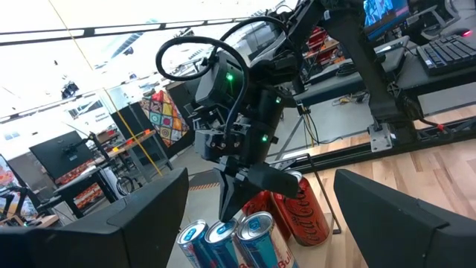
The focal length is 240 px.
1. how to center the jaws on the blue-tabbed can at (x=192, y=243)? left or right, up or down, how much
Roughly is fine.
Centering the claw on the blue-tabbed can at (x=192, y=243) means moving it 0.08 metres to the left and 0.22 metres down.
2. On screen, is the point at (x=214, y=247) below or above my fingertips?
The point at (x=214, y=247) appears below the fingertips in the picture.
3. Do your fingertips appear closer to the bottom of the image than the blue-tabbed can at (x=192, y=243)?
No.
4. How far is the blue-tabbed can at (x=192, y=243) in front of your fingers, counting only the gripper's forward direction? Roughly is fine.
The along-axis distance from the fingertips to the blue-tabbed can at (x=192, y=243) works out to 0.19 metres.
